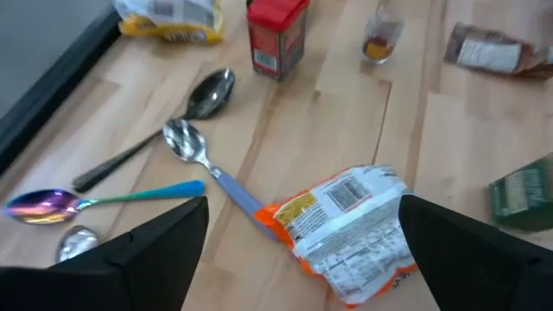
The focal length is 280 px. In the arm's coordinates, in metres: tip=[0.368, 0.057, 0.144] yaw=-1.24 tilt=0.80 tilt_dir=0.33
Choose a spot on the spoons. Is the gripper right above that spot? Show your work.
Spoons: pixel (187, 142)
Where the gripper would land: (291, 252)
Gap right in the image ≈ -0.107 m
Gap up in the image ≈ 0.112 m
Image right, in the arm's axes = (cos(yaw), sin(yaw)) = (cos(-1.24), sin(-1.24)) = (0.325, -0.946)
Image up, in the arm's axes = (-sin(yaw), cos(yaw)) = (0.946, 0.325)
Move = gap right × image right + gap up × image up = -0.107 × (0.325, -0.946) + 0.112 × (0.946, 0.325) = (0.071, 0.138) m
Goal = tip + move = (0.368, 0.057) + (0.071, 0.138) = (0.439, 0.195) m
Distance to move = √(0.071² + 0.138²) = 0.155 m
Lined up (within 0.02 m)? 0.155 ≥ 0.02, so no
